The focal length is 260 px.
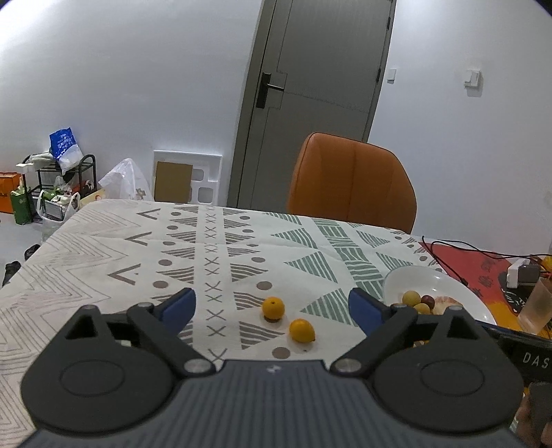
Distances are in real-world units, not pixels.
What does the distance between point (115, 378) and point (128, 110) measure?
5.847 feet

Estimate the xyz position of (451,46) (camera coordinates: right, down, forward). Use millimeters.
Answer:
(883, -915, 782)

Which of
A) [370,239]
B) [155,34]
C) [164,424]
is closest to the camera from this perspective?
[164,424]

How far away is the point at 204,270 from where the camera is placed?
1.037 feet

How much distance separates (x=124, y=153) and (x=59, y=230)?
1.428 metres

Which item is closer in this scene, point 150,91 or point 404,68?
point 404,68

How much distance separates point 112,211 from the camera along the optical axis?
401 mm

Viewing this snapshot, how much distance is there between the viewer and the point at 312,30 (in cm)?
125.5

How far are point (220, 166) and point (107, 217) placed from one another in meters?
1.296

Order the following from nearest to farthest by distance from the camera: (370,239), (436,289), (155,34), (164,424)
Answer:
(164,424), (436,289), (370,239), (155,34)

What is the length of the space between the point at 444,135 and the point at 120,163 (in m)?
1.809

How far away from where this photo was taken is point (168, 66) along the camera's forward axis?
125.9 centimetres

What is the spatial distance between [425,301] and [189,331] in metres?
0.306

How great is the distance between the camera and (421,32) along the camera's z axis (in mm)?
978

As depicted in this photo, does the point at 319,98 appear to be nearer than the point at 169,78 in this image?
No

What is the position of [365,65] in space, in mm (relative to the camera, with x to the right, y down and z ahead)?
(626, -1120, 1401)

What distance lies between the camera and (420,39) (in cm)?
99.8

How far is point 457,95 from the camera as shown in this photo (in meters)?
0.835

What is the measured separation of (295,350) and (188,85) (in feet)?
5.252

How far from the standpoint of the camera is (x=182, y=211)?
1.464 feet

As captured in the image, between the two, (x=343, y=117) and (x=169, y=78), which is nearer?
(x=169, y=78)

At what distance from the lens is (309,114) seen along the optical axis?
60.63 inches

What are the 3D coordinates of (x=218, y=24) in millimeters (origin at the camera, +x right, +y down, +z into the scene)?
(-339, -1263, 1175)
